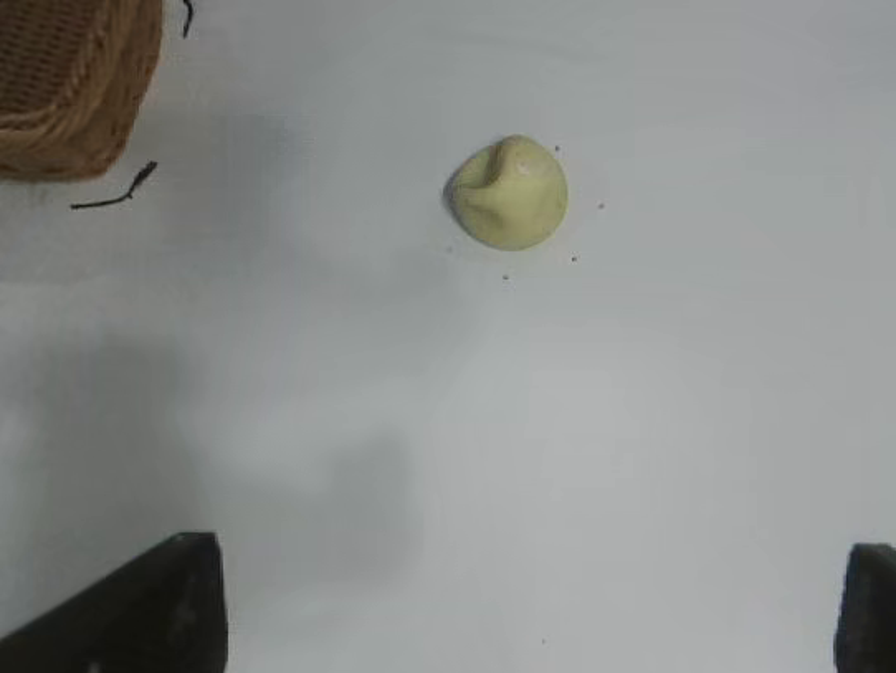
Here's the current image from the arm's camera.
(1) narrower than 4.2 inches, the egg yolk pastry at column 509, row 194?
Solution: Yes.
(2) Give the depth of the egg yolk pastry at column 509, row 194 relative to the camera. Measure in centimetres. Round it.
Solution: ~42 centimetres.
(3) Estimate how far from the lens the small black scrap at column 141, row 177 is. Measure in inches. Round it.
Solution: ~18 inches.
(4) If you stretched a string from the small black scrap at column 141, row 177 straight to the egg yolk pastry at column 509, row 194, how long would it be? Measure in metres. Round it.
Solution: ~0.20 metres.
